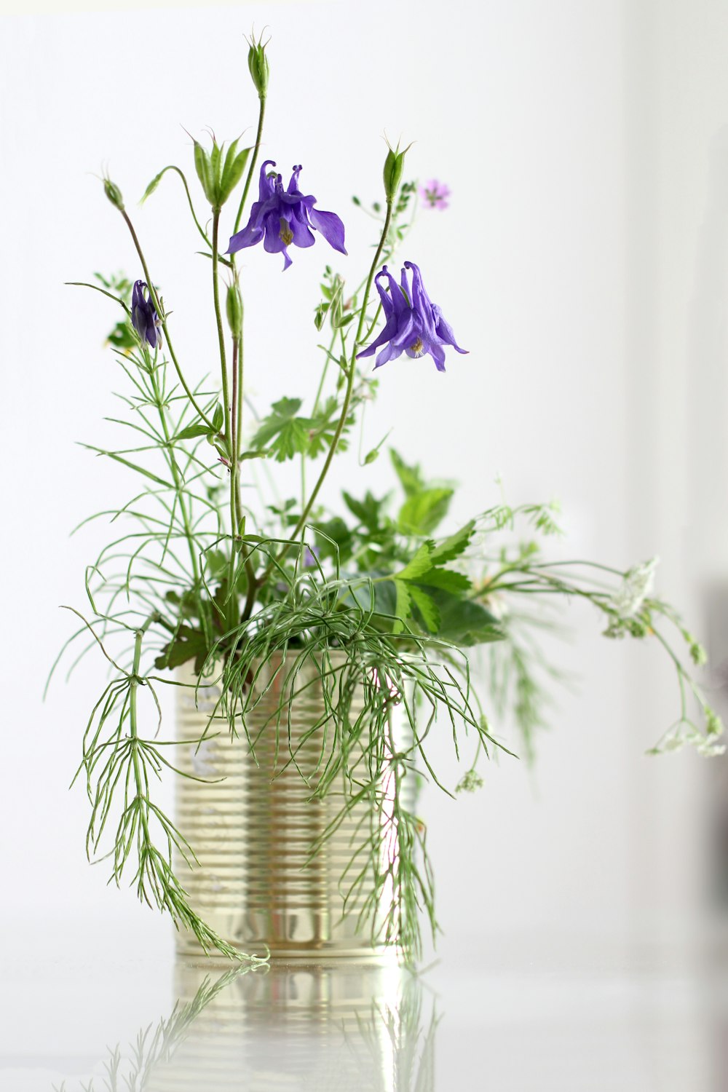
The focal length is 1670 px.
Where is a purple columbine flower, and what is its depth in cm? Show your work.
Position in the image: (286, 218)
Edge pixels: (250, 213), (343, 228)
Size in pixels = sqrt((343 - 250)**2 + (228 - 213)**2) = 94 px
True size ~ 3.3 cm
Distance from the camera = focal length * true size / size in pixels = 1670 * 3.3 / 94 = 58.6 cm
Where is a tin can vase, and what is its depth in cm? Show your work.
Position in the image: (270, 827)
Edge pixels: (189, 670), (305, 960)
Size in pixels = sqrt((305 - 189)**2 + (960 - 670)**2) = 312 px
True size ~ 12.0 cm
Distance from the camera = focal length * true size / size in pixels = 1670 * 12.0 / 312 = 64.2 cm
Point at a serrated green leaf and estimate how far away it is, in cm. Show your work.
Position in the image: (465, 620)
Edge pixels: (432, 598), (501, 640)
Size in pixels = sqrt((501 - 432)**2 + (640 - 598)**2) = 81 px
True size ~ 3.3 cm
Distance from the camera = focal length * true size / size in pixels = 1670 * 3.3 / 81 = 68.0 cm
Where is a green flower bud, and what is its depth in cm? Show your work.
Position in the image: (220, 170)
Edge pixels: (213, 211), (224, 145)
Size in pixels = sqrt((224 - 213)**2 + (211 - 145)**2) = 67 px
True size ~ 2.2 cm
Distance from the camera = focal length * true size / size in pixels = 1670 * 2.2 / 67 = 54.8 cm
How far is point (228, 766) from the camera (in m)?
0.645
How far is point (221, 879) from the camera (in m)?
0.644
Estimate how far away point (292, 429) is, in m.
0.663
